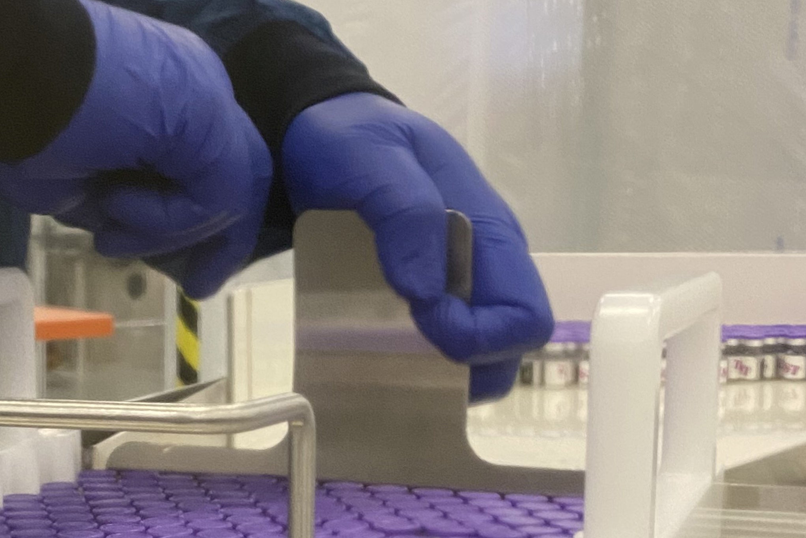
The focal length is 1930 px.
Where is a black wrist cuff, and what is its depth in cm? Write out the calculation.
Position in the image: (290, 76)
Edges: (231, 79), (392, 92)
Apparent size = sqrt((392 - 231)^2 + (92 - 79)^2) = 162 px
Actual size: about 7.1 cm
Depth = focal length * actual size / apparent size = 1930 * 7.1 / 162 = 84.6 cm
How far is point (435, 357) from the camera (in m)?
0.76
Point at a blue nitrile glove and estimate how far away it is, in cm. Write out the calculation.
Position in the image: (413, 228)
Edges: (322, 103), (526, 349)
Apparent size = sqrt((526 - 322)^2 + (349 - 103)^2) = 320 px
Actual size: about 12.9 cm
Depth = focal length * actual size / apparent size = 1930 * 12.9 / 320 = 77.8 cm
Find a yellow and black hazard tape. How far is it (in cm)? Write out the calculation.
Position in the image: (189, 339)
Edges: (185, 295), (189, 382)
Apparent size = sqrt((189 - 185)^2 + (382 - 295)^2) = 87 px
Actual size: about 7.0 cm
Depth = focal length * actual size / apparent size = 1930 * 7.0 / 87 = 155.3 cm
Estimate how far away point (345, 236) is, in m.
0.77
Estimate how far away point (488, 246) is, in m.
0.80
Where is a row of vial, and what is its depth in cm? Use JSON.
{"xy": [771, 355], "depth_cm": 107.5}
